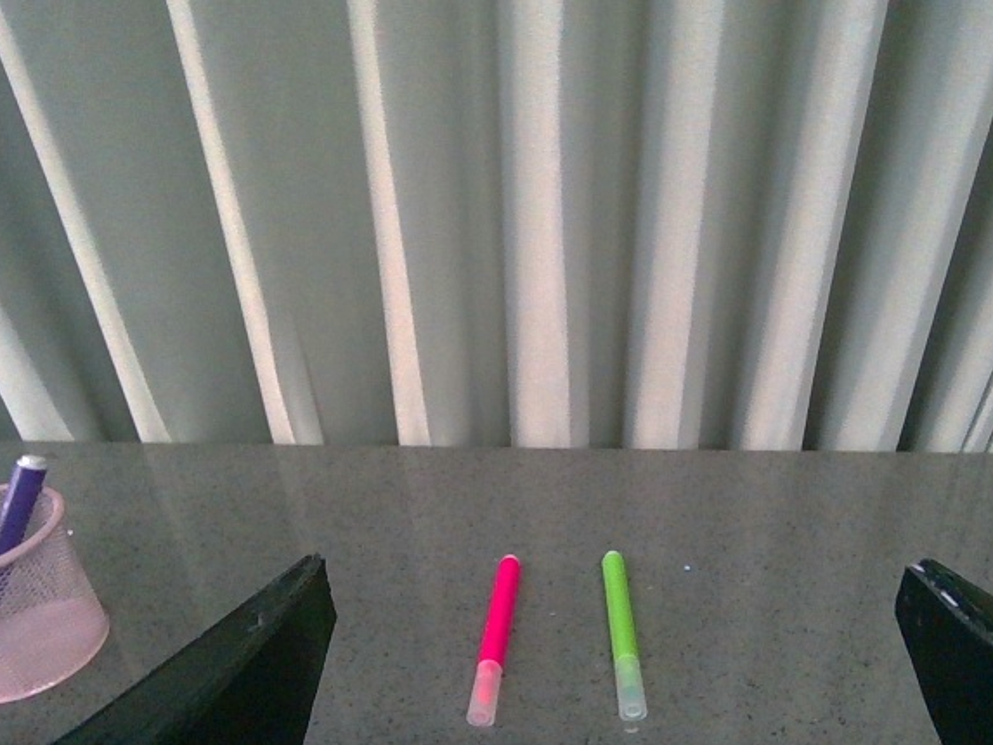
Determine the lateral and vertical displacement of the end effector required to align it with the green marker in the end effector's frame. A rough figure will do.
4 cm to the right, then 26 cm down.
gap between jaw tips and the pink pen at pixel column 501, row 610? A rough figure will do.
37 cm.
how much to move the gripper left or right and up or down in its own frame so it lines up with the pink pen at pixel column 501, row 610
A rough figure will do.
4 cm to the left, then 26 cm down.
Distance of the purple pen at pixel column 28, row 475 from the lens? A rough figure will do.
38 cm.
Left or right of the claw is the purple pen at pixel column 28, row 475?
Left.
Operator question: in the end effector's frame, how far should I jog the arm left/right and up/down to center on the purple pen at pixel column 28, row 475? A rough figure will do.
30 cm to the left, then 15 cm down.
